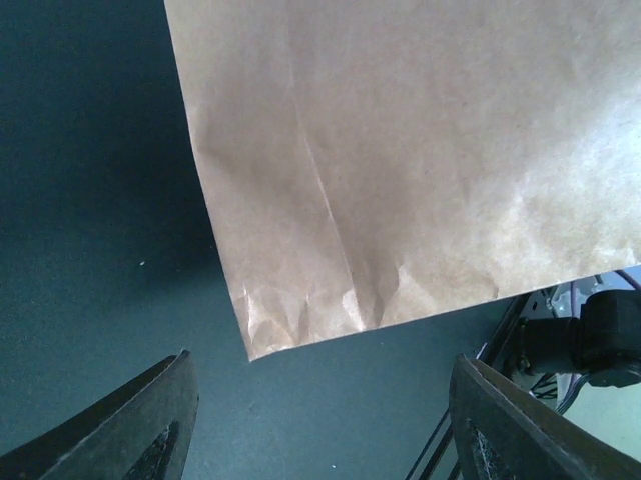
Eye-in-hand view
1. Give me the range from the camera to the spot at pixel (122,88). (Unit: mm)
Roughly 262 mm.
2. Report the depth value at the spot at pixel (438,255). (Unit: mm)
Roughly 167 mm.
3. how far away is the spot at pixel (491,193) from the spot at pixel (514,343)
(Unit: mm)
Roughly 367 mm.
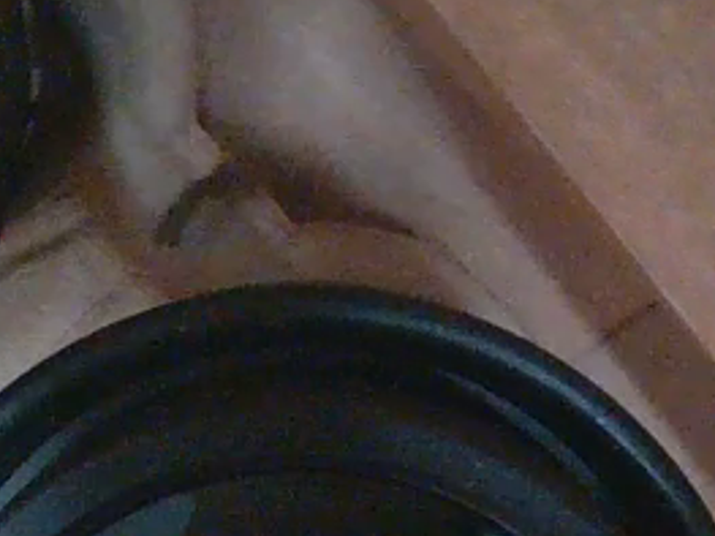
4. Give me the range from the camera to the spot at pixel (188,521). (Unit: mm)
Roughly 87 mm.
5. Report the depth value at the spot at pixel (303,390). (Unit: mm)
Roughly 89 mm.
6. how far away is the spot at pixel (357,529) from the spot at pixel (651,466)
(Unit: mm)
Roughly 30 mm.
